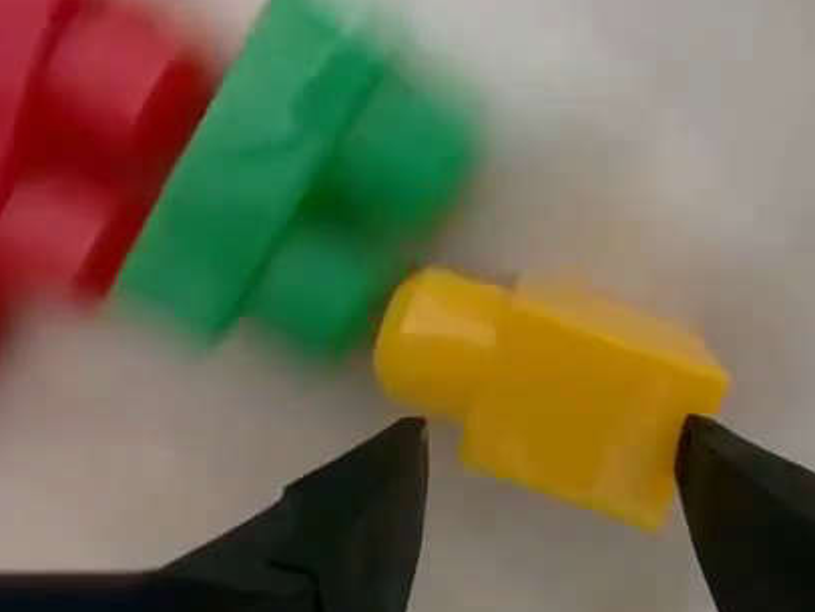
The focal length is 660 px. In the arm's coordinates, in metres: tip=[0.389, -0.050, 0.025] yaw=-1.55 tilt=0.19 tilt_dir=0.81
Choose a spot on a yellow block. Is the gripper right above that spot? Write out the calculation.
Yellow block: pixel (555, 398)
Going straight down, the gripper lands at: (563, 439)
Offset right in the image ≈ -0.001 m
Offset up in the image ≈ 0.008 m
Image right, in the arm's axes = (cos(yaw), sin(yaw)) = (cos(-1.55), sin(-1.55)) = (0.021, -1.000)
Image up, in the arm's axes = (-sin(yaw), cos(yaw)) = (1.000, 0.021)
Move = offset right × image right + offset up × image up = -0.001 × (0.021, -1.000) + 0.008 × (1.000, 0.021) = (0.008, 0.001) m
Goal = tip + move = (0.389, -0.050) + (0.008, 0.001) = (0.397, -0.049) m
Length of the move = √(0.008² + 0.001²) = 0.008 m
Lined up (within 0.02 m)? 0.008 < 0.02, so yes
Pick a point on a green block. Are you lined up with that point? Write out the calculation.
Green block: pixel (306, 203)
Going straight down, the gripper lands at: (563, 439)
Offset right in the image ≈ -0.044 m
Offset up in the image ≈ 0.039 m
Image right, in the arm's axes = (cos(yaw), sin(yaw)) = (cos(-1.55), sin(-1.55)) = (0.021, -1.000)
Image up, in the arm's axes = (-sin(yaw), cos(yaw)) = (1.000, 0.021)
Move = offset right × image right + offset up × image up = -0.044 × (0.021, -1.000) + 0.039 × (1.000, 0.021) = (0.038, 0.045) m
Goal = tip + move = (0.389, -0.050) + (0.038, 0.045) = (0.427, -0.005) m
Length of the move = √(0.038² + 0.045²) = 0.059 m
Lined up (within 0.02 m)? 0.059 ≥ 0.02, so no
